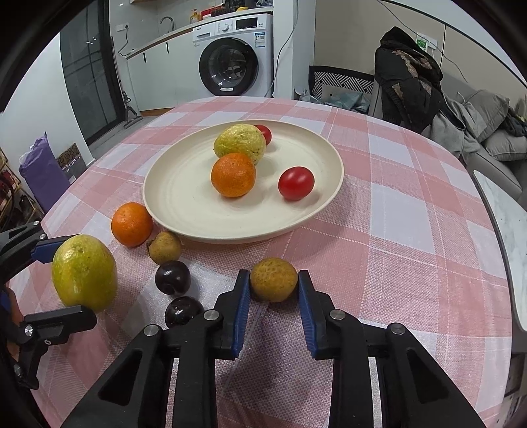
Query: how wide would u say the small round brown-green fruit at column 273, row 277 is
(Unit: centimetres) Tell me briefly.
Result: 2.6 cm, roughly.
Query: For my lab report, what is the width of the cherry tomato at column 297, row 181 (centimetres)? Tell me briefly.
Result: Best guess: 3.1 cm.
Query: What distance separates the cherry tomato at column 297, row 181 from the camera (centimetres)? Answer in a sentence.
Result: The camera is 16.1 cm from the cherry tomato at column 297, row 181.
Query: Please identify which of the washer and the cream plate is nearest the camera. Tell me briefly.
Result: the cream plate
